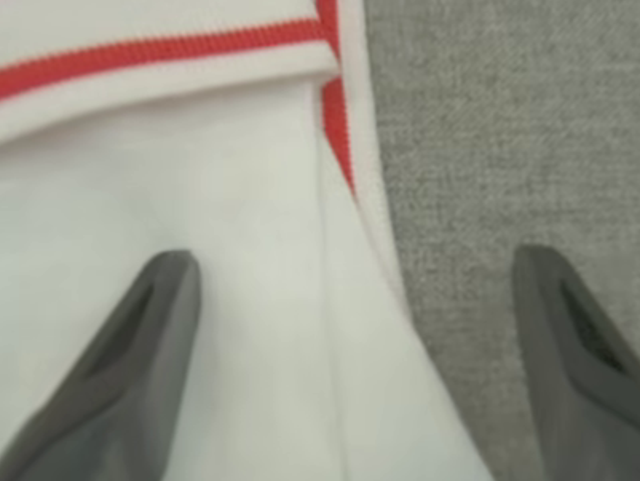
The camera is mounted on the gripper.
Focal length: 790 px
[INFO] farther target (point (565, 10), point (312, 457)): point (565, 10)
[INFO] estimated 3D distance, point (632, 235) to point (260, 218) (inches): 2.1
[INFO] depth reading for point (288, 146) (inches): 4.2
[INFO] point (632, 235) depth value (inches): 4.4
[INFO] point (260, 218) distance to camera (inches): 4.2
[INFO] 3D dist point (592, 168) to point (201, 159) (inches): 2.2
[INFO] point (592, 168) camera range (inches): 4.5
